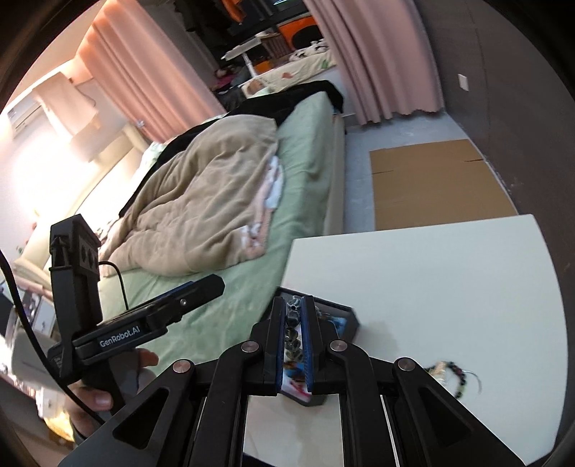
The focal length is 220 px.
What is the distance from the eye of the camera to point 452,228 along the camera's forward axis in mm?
266

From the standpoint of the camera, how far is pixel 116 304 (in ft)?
2.072

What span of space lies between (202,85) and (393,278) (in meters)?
1.940

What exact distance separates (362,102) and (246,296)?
1.493 meters

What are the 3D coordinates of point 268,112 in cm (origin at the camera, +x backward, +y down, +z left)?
(-94.1, -66.2, 10.8)

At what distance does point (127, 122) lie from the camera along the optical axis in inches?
63.53

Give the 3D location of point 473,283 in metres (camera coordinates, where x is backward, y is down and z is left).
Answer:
(-0.210, 0.046, -0.235)

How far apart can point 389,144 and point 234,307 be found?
4.325 ft

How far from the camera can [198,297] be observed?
5.90 inches

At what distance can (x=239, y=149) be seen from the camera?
610 mm

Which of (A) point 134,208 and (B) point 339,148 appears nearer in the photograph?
(A) point 134,208

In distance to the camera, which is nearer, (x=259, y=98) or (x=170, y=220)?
(x=170, y=220)

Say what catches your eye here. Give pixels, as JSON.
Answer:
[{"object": "dark bead strand", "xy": [292, 325]}]

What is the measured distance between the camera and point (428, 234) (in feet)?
0.930

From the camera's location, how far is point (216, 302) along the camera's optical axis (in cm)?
40.2

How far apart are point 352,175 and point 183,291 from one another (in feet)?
3.882

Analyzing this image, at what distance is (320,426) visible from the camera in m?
0.197

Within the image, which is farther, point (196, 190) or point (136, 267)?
point (136, 267)
